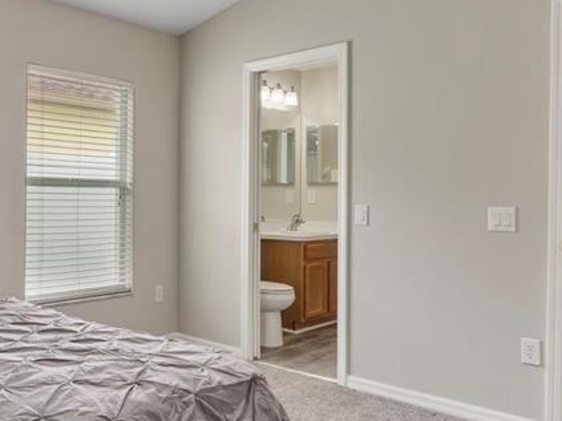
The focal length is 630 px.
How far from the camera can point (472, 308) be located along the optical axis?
3.52 meters

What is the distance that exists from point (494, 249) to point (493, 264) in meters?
0.08

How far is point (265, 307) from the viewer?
4682mm

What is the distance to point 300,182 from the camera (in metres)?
6.10

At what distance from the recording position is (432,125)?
3623mm

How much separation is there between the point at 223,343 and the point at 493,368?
1.84 meters

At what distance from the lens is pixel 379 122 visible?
3806mm

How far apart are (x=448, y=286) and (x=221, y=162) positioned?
1.77m

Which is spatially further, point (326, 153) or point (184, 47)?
point (326, 153)

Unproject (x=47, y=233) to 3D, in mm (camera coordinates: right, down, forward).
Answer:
(-1523, 150, 3920)

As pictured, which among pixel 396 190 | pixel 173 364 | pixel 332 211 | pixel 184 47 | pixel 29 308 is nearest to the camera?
pixel 173 364

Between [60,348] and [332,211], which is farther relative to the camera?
[332,211]

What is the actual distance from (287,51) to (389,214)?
1.25 metres

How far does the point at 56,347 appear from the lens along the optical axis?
238cm

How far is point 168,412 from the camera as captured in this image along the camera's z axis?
74.6 inches

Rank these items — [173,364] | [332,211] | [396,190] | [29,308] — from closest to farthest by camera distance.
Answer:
1. [173,364]
2. [29,308]
3. [396,190]
4. [332,211]

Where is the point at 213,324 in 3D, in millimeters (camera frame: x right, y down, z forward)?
(-514, 833, 4623)

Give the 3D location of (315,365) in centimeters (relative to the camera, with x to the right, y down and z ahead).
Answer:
(20, 104, 437)

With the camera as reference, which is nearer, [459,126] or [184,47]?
[459,126]

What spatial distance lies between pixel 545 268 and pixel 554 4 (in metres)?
1.26

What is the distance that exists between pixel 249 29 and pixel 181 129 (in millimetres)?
940

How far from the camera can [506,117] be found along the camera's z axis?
3391mm

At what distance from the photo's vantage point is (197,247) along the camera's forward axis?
470 cm
